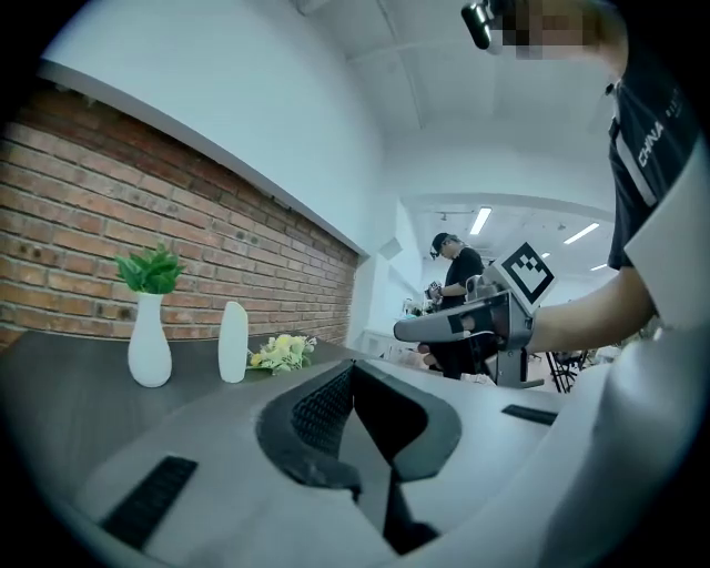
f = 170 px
Going straight from the person at (457, 279) to the flowers at (280, 354) covers 51.1 inches.
Straight-line distance, the spot at (336, 171) to the spot at (240, 170): 25.0 inches.
Looking through the camera, the flowers at (280, 354) is about 17.4 inches away.
